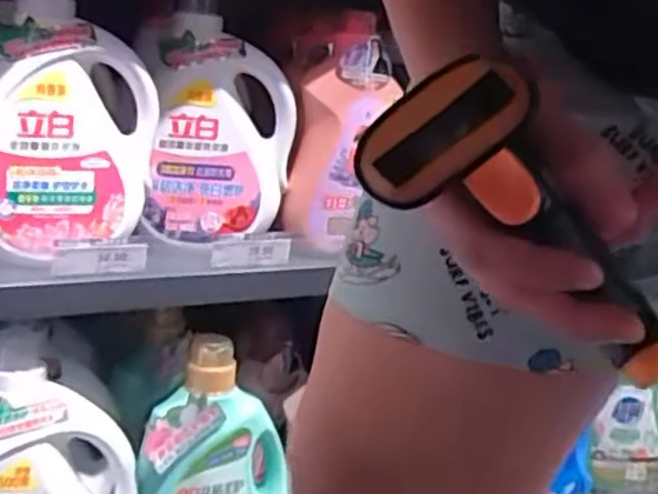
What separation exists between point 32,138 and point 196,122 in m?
0.195

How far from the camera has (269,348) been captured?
3.537ft

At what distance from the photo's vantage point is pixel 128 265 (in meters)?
0.836

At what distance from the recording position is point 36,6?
800 mm

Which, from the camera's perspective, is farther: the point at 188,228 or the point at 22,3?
the point at 188,228

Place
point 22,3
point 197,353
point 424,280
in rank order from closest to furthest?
point 424,280
point 22,3
point 197,353

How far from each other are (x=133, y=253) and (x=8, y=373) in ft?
0.568

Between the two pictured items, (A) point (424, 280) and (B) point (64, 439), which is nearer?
(A) point (424, 280)

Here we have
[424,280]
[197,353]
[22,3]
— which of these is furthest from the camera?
[197,353]

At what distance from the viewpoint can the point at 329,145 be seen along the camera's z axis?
96.2 centimetres

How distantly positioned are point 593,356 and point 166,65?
64.8 cm

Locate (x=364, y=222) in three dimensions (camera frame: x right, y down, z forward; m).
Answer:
(0.021, -0.015, 0.487)

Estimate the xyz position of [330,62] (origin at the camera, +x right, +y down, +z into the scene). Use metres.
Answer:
(0.001, -0.229, 0.966)

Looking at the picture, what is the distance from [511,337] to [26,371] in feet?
1.818

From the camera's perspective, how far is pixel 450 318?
0.446 meters

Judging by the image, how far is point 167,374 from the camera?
1.015 metres

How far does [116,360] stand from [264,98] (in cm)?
42.4

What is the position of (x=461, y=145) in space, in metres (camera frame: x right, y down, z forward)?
(0.043, -0.034, 0.262)

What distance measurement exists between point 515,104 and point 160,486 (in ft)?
2.422

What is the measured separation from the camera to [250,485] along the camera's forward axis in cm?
95.6

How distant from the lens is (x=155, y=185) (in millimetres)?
908

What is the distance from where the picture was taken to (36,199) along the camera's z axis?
80.5 cm
